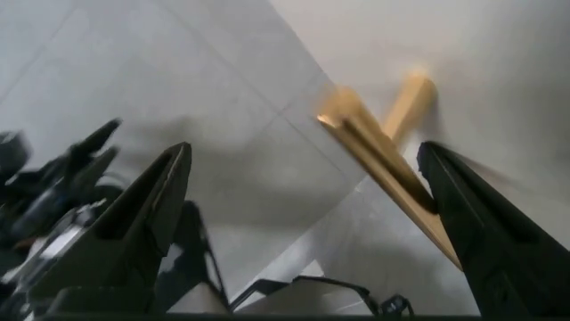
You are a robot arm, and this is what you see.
Q1. camera to point <233, 110> distance pls
Options: 95cm | 62cm
A1. 62cm

Q2. Estimate the distance that separates point <198, 81> and point <198, 102>.
Options: 16cm | 8cm | 5cm | 29cm
A2. 5cm

Q3. Where along the depth axis is point <198, 102>, counting from the camera?
Options: 59cm | 121cm
A3. 59cm

Q4. Tell me: point <101, 59> or point <289, 100>, which is nearer the camera?
Options: point <101, 59> | point <289, 100>
A4. point <101, 59>

Q5. What's the straight distance from point <193, 260> over to point <289, 100>?
Options: 18cm | 38cm
A5. 38cm

Q6. Determine whether point <217, 92> is located at a distance greater than 36cm from the camera.
Options: No | Yes
A6. Yes

Q7. Measure the straight-line distance from point <101, 59> to point <233, 110>.
Options: 41cm | 15cm | 9cm | 25cm
A7. 25cm

